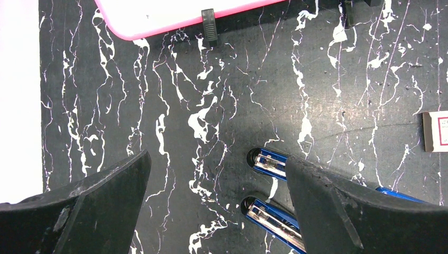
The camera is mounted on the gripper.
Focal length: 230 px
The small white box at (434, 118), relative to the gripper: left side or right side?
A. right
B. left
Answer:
A.
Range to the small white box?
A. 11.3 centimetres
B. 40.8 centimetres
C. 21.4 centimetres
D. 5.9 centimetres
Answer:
C.
